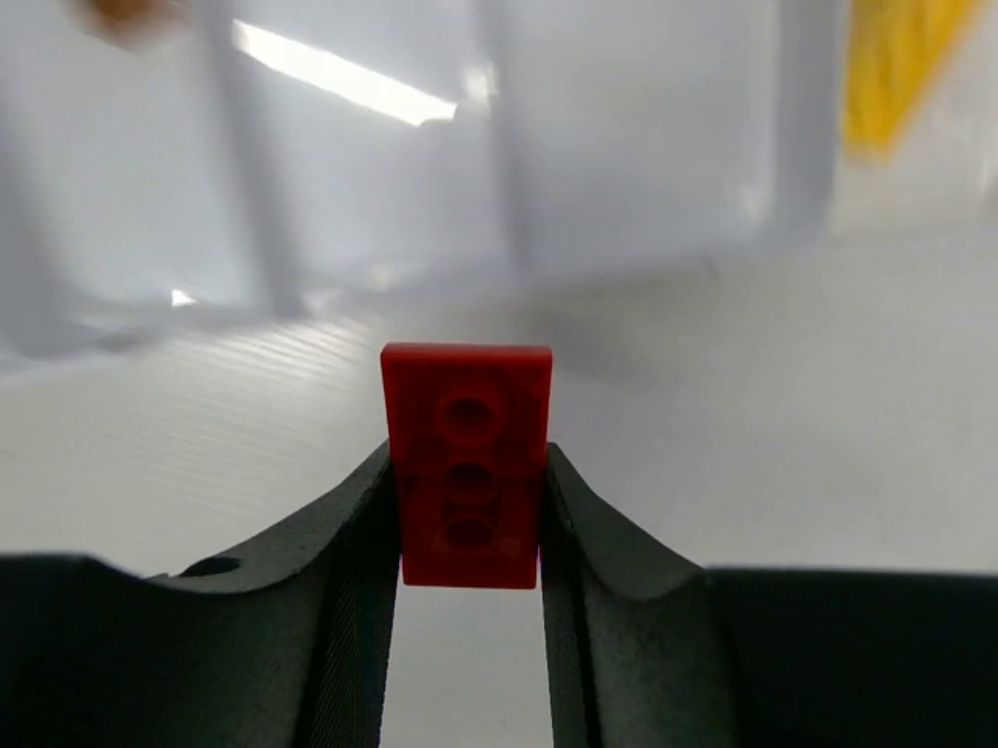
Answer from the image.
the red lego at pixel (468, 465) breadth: 3 centimetres
